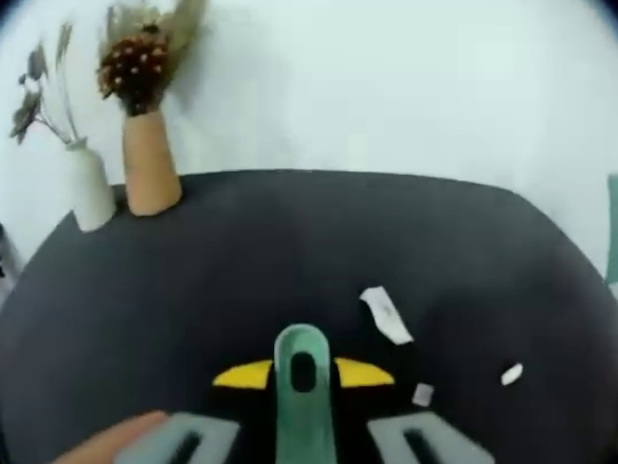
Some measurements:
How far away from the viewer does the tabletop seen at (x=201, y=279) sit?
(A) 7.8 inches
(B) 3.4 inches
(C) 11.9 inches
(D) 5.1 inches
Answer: (A)
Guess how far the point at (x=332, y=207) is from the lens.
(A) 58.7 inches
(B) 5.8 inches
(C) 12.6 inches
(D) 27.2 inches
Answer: (C)
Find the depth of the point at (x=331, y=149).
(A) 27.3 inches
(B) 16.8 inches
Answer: (B)
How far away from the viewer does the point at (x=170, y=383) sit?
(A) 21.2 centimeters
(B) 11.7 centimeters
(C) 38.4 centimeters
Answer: (B)
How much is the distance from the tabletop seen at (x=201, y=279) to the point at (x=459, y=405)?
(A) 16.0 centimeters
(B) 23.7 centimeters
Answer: (B)
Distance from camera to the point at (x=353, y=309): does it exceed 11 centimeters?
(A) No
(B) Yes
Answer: (B)
